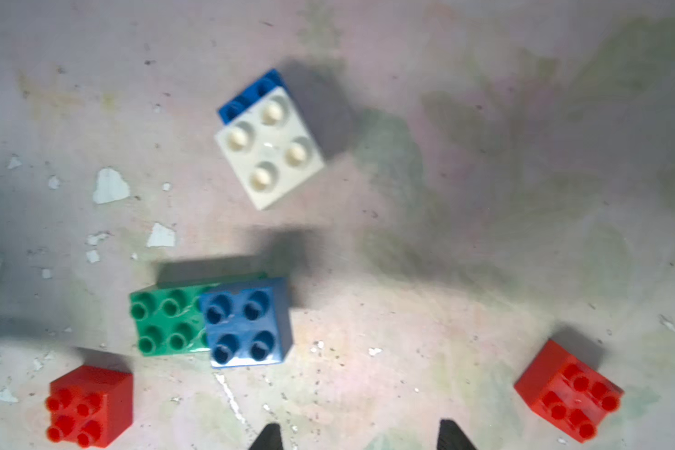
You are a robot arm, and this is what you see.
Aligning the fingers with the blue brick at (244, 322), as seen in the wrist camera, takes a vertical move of 0.4 cm up.
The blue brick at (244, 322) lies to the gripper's left.
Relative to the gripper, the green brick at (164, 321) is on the left.
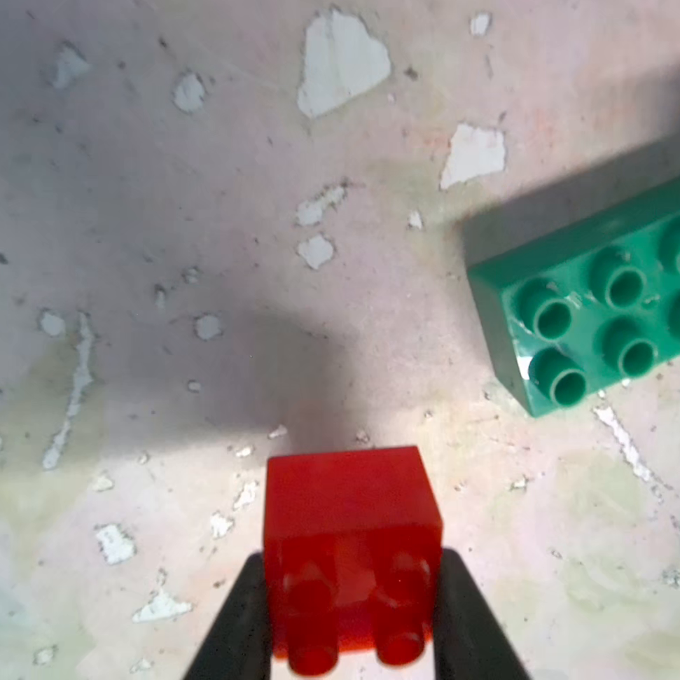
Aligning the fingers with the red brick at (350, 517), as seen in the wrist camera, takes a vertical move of 1.5 cm up.
